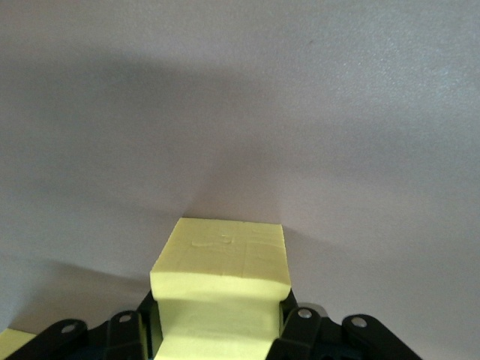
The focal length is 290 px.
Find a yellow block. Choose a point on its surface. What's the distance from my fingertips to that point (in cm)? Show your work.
Where the fingertips would meet: pixel (222, 286), depth ~ 16.4 cm
Yellow block: pixel (220, 277), depth ~ 12.5 cm
Ahead = object depth - fingertip depth = 12.5 - 16.4 = -3.9 cm
Right of the fingertips ~ 0.2 cm
Down from the fingertips ~ -1.8 cm
Total distance = sqrt(ahead**2 + right**2 + down**2) = sqrt((-3.9)**2 + 0.2**2 + (-1.8)**2) = 4.3 cm
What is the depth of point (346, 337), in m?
0.104
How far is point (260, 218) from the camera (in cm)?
17.3
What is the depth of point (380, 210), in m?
0.166
